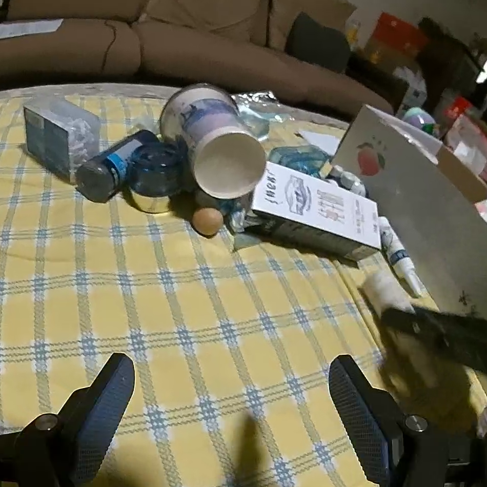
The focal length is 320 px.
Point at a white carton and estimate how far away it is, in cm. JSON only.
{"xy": [315, 212], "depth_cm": 25.8}
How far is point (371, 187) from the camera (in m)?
0.379
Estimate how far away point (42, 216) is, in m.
0.210
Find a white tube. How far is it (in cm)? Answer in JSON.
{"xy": [400, 256], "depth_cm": 30.8}
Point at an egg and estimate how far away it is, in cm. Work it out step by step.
Location: (207, 221)
Opposite edges: (191, 216), (222, 227)
Size in the image = sqrt((222 - 191)^2 + (227 - 216)^2) = 33 px
Physical size: about 2.6 cm
Depth = focal length * physical size / size in the image = 320 * 2.6 / 33 = 25.2 cm
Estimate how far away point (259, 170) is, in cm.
22.9
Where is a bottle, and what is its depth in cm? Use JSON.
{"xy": [384, 289], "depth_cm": 25.0}
